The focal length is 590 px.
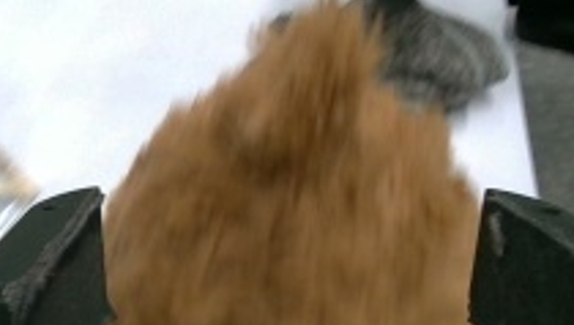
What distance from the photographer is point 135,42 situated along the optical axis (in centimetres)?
45.7

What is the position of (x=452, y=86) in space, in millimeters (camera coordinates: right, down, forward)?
(102, -47, 382)

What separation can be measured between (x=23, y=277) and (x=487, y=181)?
1.035 feet

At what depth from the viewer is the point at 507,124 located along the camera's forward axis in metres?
0.383

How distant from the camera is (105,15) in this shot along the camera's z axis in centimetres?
48.6

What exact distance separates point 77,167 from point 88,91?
7.6cm

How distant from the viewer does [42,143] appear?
0.377 metres

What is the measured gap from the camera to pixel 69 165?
362 mm

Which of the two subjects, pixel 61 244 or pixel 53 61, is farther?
pixel 53 61

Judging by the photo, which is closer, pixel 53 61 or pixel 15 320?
pixel 15 320

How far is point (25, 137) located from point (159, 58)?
0.379ft

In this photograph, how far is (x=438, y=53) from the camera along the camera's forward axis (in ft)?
1.249

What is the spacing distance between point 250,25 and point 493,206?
39.1 cm

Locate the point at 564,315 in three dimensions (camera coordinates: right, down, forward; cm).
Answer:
(3.7, 2.1, 8.3)

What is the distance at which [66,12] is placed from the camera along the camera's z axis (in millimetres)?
491

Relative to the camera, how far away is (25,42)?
1.514 ft

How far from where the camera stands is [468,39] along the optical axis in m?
0.404

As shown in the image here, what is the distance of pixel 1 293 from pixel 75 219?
0.84 inches

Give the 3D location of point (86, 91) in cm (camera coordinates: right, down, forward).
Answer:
(-14.4, -5.1, 41.4)

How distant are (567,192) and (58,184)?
111.2cm
